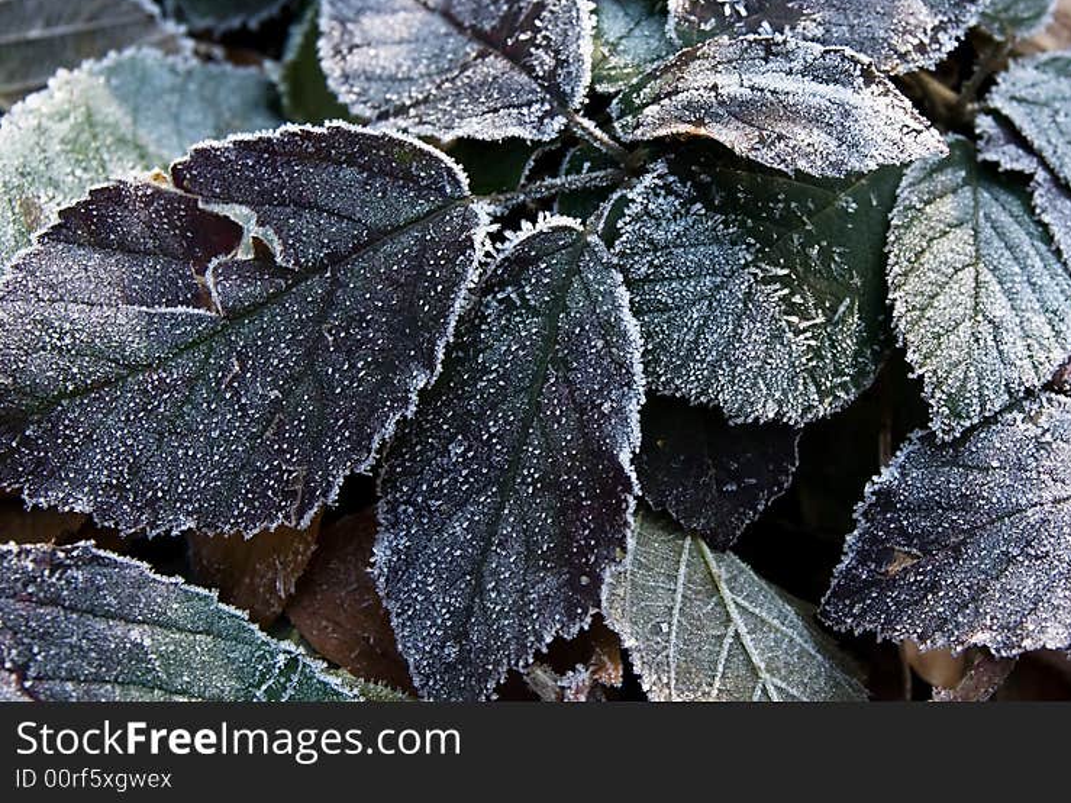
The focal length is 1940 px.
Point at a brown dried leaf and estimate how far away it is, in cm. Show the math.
Location: (348, 605)
Edges: (328, 525), (370, 680)
Size in the image = sqrt((370 - 328)**2 + (680 - 525)**2) = 161 px
Physical size ~ 2.2 cm
Distance = focal length * physical size / size in the image = 1940 * 2.2 / 161 = 26.5 cm
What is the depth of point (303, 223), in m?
0.25
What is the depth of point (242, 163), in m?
0.25
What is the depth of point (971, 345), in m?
0.26
